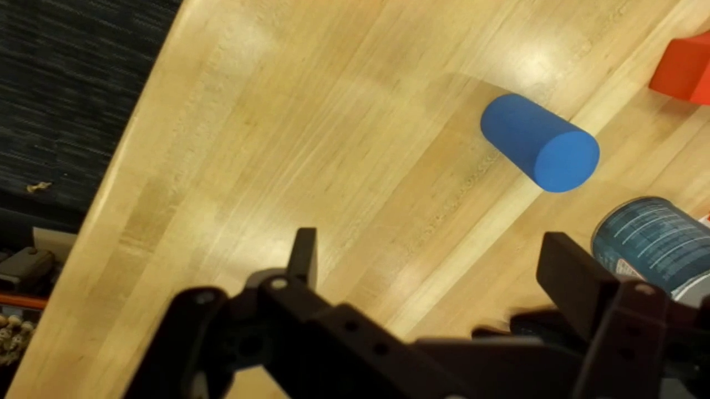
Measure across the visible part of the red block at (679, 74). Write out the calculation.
Physical span ≈ 4.0 cm
Edges: (679, 38), (679, 99)
Span in pixels = 99 − 38 = 61 px
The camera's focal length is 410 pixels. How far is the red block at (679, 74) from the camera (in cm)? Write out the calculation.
Distance = focal length × physical span / span in pixels = 410 × 4.0 / 61 = 26.9 cm
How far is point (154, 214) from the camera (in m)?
0.303
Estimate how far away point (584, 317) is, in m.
0.130
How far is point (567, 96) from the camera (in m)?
0.286
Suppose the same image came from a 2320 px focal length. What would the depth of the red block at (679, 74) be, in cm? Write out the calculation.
Distance = focal length × physical span / span in pixels = 2320 × 4.0 / 61 = 152.1 cm
